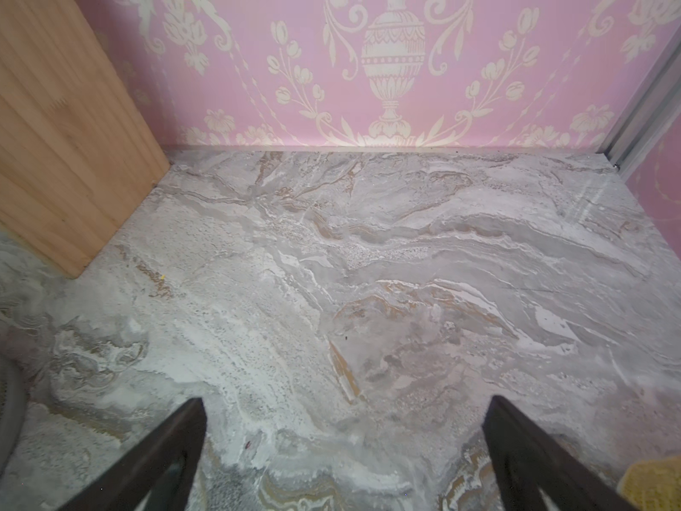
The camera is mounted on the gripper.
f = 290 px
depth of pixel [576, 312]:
25.8 centimeters
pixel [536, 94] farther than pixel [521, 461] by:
30.4 centimeters
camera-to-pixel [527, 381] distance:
22.8 centimeters
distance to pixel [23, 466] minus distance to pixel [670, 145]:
-12.5 centimeters
